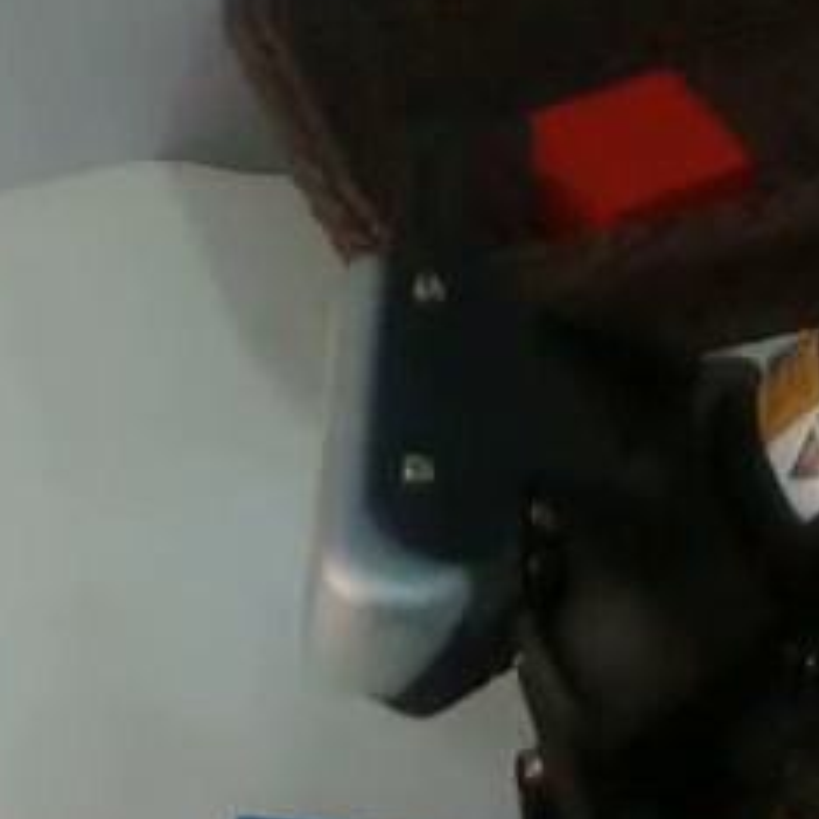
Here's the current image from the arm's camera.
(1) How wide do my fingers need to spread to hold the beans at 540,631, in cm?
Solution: I don't see any beans in this image.
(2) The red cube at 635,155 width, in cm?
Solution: 6.0cm, roughly.
